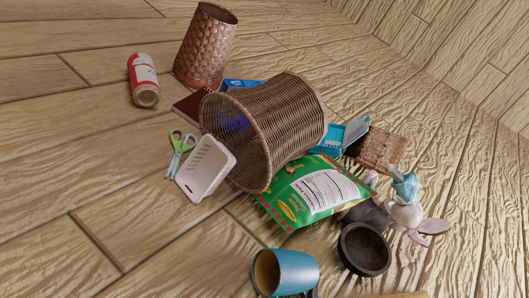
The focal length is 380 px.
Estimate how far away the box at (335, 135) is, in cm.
111.8
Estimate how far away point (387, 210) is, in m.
1.021
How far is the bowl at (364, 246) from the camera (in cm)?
82.9
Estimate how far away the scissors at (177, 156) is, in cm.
84.6
